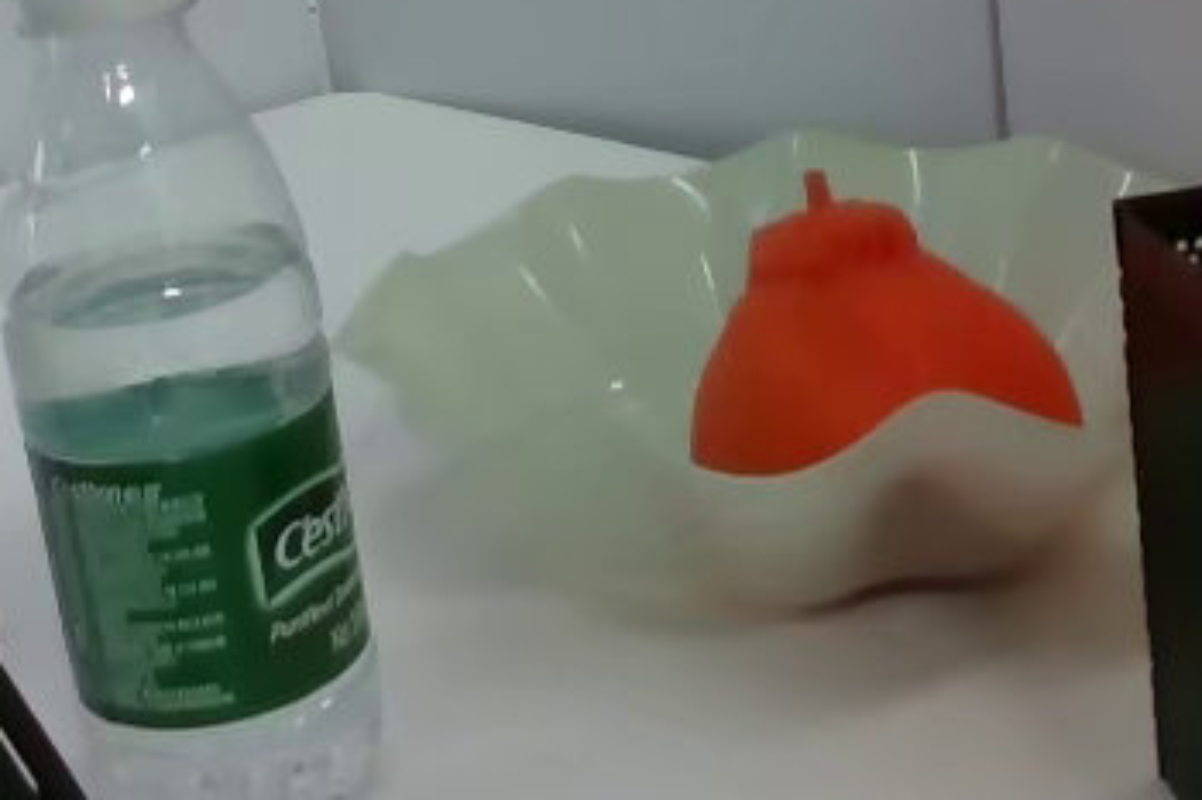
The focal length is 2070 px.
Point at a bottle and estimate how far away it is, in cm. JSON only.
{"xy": [173, 427], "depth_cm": 37.9}
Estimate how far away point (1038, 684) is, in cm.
41.6
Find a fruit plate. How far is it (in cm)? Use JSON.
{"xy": [479, 324], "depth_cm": 56.0}
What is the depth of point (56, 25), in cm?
37.3
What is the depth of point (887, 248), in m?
0.467
